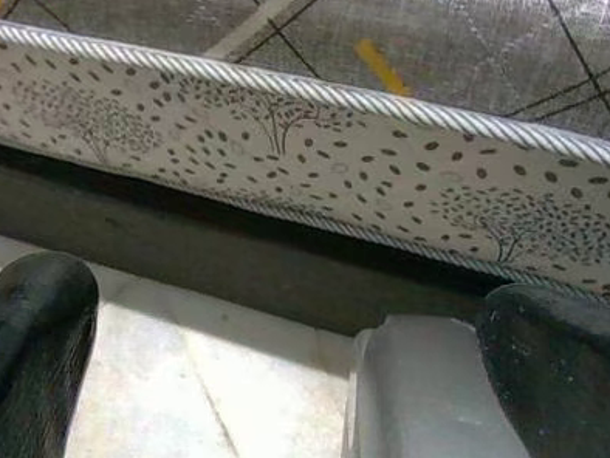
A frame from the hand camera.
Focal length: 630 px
Tell me whether pixel <102, 435> is closer to the camera than pixel <166, 75>.
No

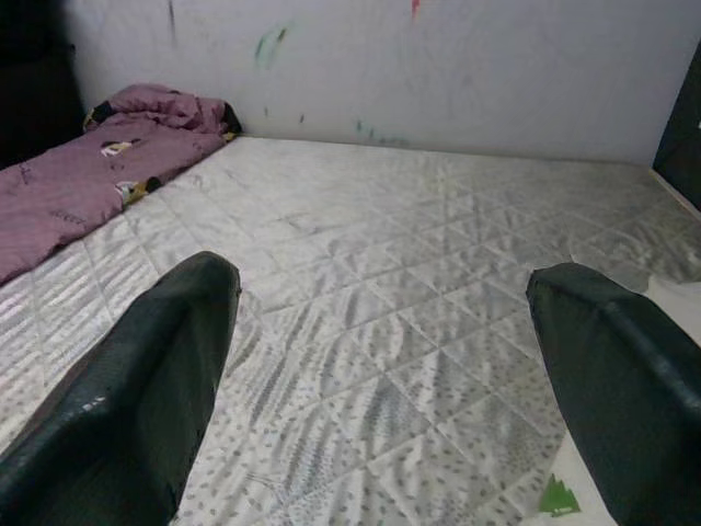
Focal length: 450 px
Tell me whether pixel <211, 275> is closer to the camera than pixel <645, 183>.
Yes

